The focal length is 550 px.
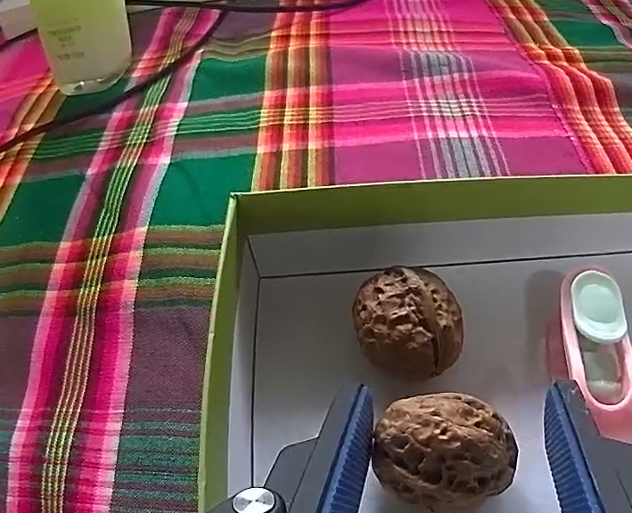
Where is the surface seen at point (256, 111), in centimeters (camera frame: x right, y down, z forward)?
(-2.7, -6.1, 23.0)

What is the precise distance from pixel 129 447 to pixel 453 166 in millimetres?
146

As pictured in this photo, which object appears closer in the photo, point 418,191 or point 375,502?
point 375,502

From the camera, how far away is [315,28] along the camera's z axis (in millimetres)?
275

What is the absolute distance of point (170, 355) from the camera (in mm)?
158

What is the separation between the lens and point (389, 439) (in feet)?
0.362

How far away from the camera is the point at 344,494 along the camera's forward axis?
0.091m

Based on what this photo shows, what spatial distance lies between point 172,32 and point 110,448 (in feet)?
0.779

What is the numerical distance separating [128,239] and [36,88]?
0.509ft

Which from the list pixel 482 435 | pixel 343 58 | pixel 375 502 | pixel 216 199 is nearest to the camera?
pixel 482 435

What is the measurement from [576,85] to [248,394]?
19.4 centimetres

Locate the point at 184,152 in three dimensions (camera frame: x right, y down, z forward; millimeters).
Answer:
(-54, -41, 217)

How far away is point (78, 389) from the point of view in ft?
0.506

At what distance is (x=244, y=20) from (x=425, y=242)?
20.1 centimetres

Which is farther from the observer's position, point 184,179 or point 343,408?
point 184,179

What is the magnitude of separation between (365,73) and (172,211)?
109mm

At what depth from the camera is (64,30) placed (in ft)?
0.768

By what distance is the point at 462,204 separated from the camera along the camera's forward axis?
14.7cm

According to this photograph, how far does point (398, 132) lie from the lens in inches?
8.32

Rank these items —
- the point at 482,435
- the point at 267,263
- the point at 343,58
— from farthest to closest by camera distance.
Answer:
1. the point at 343,58
2. the point at 267,263
3. the point at 482,435

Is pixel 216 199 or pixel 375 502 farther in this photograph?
pixel 216 199

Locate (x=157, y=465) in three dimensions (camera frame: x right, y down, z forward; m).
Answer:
(-0.045, 0.055, 0.137)

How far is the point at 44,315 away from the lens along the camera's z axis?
0.569 feet
